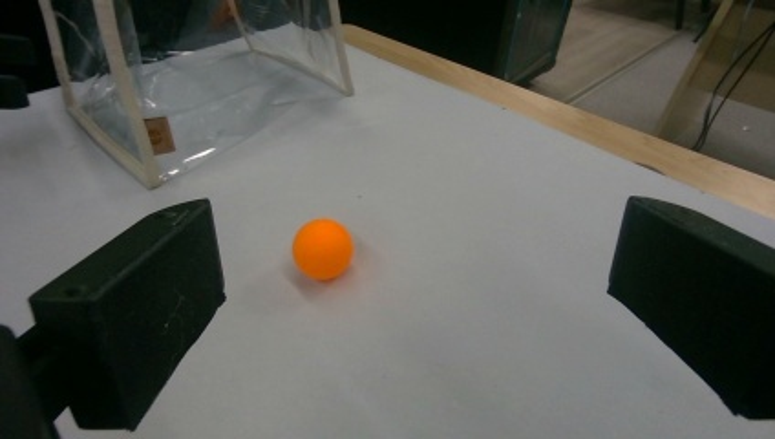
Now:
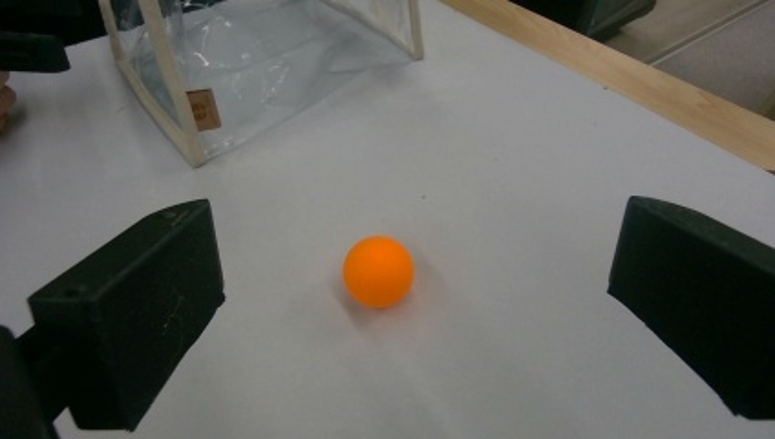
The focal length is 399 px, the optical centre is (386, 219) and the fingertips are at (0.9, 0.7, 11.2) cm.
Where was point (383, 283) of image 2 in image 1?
[327, 255]
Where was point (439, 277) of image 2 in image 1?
[377, 256]
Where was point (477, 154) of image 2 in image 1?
[404, 163]
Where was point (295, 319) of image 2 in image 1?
[251, 299]
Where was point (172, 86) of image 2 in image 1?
[131, 114]
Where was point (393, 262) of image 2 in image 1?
[335, 239]
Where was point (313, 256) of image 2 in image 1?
[265, 249]
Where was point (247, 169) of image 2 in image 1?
[201, 186]
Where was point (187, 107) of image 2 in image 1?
[144, 132]
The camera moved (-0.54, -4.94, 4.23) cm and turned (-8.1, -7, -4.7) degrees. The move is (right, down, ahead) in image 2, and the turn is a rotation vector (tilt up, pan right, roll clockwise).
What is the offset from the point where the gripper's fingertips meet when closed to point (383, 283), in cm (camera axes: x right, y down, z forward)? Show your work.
Match in image 1: (327, 255)
Lens distortion: small
Without the rotation = (327, 255) rotated by (8.1, 7, 4.7) degrees = (376, 195)
Shift in y = 195 - 283 = -88 px
Pixels from centre = 195 - 219 = -24 px
Depth = (focal length * move down - pixels from centre * move ahead) / shift = (399 * (-4.94) - (-24) * 4.23) / (-88) = (-1971.06 - (-101.52)) / (-88) = -1869.54 / (-88) = 21.2 cm
Right of the camera = (x - centre x) * depth / focal length = (383 - 386) * 21.2 / 399 = -0.2 cm
Down from the camera = (y - centre y) * depth / focal length = (283 - 219) * 21.2 / 399 = 3.4 cm
From the fingertips = (right, down, depth) - fingertips = (-0.2, 3.4, 21.2) - (0.9, 0.7, 11.2) = (-1.1, 2.7, 10.0) cm
Is that point where the fingertips would close? no
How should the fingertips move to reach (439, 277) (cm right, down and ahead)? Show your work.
Match in image 1: (377, 256)
Lens distortion: small
Without the rotation = (377, 256) rotated by (8.1, 7, 4.7) degrees = (425, 201)
Shift in y = 201 - 277 = -76 px
Pixels from centre = 201 - 219 = -18 px
Depth = (focal length * move down - pixels from centre * move ahead) / shift = (399 * (-4.94) - (-18) * 4.23) / (-76) = (-1971.06 - (-76.14)) / (-76) = -1894.92 / (-76) = 24.9 cm
Right of the camera = (x - centre x) * depth / focal length = (439 - 386) * 24.9 / 399 = 3.3 cm
Down from the camera = (y - centre y) * depth / focal length = (277 - 219) * 24.9 / 399 = 3.6 cm
From the fingertips = (right, down, depth) - fingertips = (3.3, 3.6, 24.9) - (0.9, 0.7, 11.2) = (2.4, 2.9, 13.7) cm
Is that point where the fingertips would close? no
